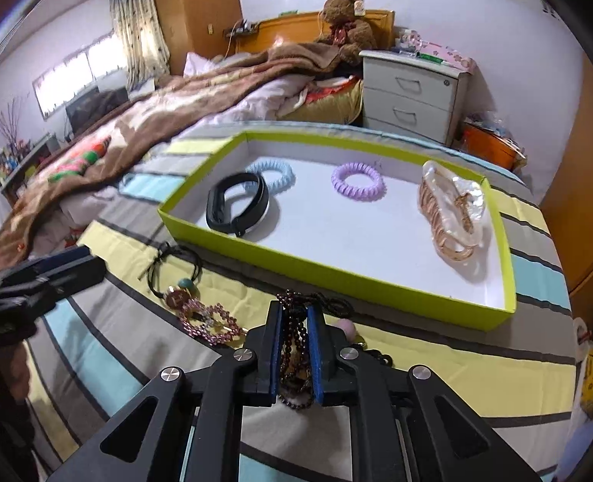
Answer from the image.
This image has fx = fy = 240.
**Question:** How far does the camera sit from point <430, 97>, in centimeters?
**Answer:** 65 cm

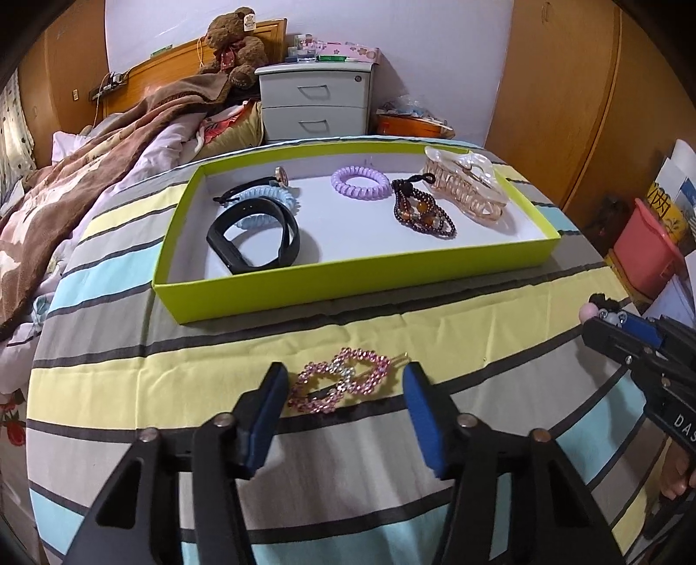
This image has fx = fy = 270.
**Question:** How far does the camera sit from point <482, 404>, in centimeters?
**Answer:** 12 cm

